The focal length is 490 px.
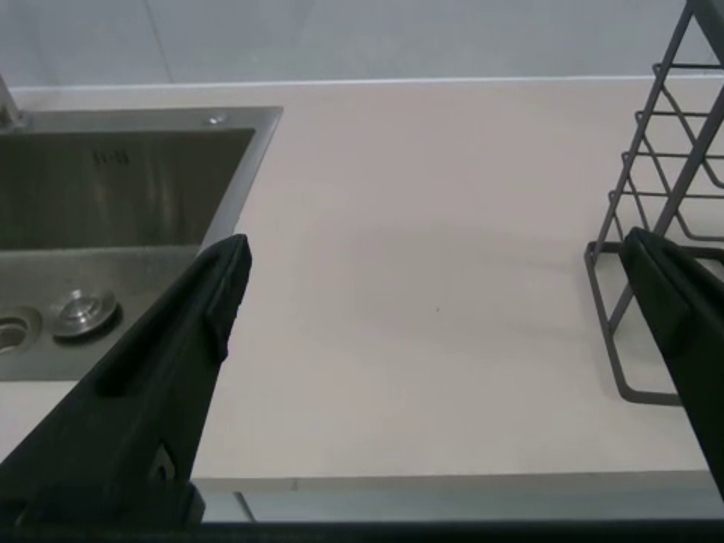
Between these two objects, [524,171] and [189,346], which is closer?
[189,346]

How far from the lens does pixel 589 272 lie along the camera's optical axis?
1.258ft

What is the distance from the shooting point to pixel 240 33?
68.6cm

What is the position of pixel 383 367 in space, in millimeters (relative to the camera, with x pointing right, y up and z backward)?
(14, -65, -330)

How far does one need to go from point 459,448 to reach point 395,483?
0.042 m

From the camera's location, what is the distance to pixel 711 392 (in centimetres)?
8.8

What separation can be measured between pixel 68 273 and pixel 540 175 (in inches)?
24.66

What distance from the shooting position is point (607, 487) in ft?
0.915

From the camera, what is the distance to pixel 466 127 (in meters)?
0.577

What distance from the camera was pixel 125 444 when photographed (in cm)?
7.2

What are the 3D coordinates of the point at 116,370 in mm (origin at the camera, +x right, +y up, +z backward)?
(-41, -17, -85)

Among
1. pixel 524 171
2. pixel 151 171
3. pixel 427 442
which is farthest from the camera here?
pixel 151 171

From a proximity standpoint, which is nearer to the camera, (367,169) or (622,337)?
(622,337)

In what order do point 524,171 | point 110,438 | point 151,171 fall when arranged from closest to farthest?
point 110,438 < point 524,171 < point 151,171

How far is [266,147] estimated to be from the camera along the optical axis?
0.572m

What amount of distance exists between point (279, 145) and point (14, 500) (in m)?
0.539

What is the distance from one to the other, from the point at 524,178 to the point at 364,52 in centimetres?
33.2

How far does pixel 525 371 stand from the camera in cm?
31.6

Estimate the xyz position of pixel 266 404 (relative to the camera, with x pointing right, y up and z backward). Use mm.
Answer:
(-61, -85, -317)

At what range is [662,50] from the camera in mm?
640

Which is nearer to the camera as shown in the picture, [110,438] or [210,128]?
[110,438]

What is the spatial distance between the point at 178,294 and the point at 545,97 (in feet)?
2.067

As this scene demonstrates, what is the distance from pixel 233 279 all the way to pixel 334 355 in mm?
234
